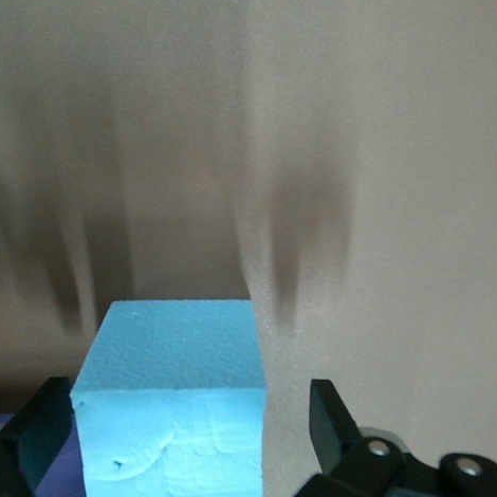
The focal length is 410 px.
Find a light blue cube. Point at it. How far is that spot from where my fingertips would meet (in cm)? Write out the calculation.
Where the fingertips would meet: at (190, 402), depth ~ 16.4 cm
Light blue cube: at (172, 398), depth ~ 11.5 cm
Ahead = object depth - fingertip depth = 11.5 - 16.4 = -4.9 cm
Right of the fingertips ~ -0.2 cm
Down from the fingertips ~ -2.0 cm
Straight-line distance = sqrt(ahead**2 + right**2 + down**2) = sqrt((-4.9)**2 + (-0.2)**2 + (-2.0)**2) = 5.3 cm
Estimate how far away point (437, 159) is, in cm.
15.4
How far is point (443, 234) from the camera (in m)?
0.163
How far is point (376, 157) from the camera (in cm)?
15.3
